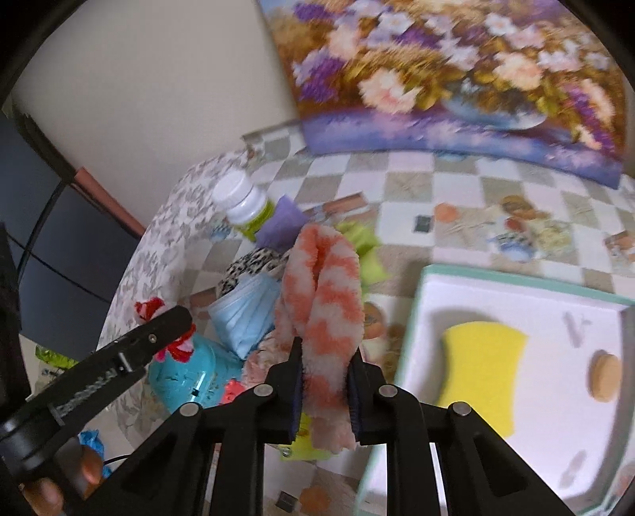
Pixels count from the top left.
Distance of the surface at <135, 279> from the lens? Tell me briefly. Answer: The range from the camera to the surface at <135, 279> is 17.8 inches.
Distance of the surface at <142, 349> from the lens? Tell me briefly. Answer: The range from the camera to the surface at <142, 349> is 3.6 inches.
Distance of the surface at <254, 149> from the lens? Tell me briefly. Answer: The range from the camera to the surface at <254, 149> is 18.5 inches.
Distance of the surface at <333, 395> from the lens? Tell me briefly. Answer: The range from the camera to the surface at <333, 395> is 3.6 inches.
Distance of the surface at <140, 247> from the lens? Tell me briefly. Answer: The range from the camera to the surface at <140, 247> is 20.3 inches.
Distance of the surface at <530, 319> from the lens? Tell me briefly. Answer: The range from the camera to the surface at <530, 319> is 6.6 inches.
